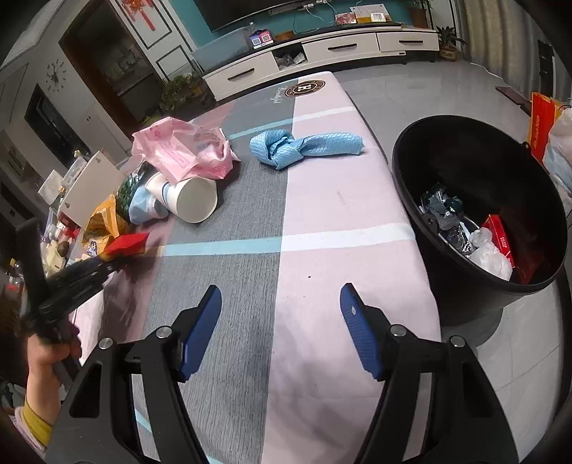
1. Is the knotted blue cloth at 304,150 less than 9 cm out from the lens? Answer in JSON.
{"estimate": false}
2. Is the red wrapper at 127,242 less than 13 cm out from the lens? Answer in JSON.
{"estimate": false}
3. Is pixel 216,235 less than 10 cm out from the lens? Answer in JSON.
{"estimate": false}
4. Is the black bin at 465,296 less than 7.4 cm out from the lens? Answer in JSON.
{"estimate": false}
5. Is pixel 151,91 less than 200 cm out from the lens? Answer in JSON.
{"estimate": false}
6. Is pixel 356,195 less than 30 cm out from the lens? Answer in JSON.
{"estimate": true}
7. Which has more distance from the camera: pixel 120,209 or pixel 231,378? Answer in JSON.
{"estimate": "pixel 120,209"}
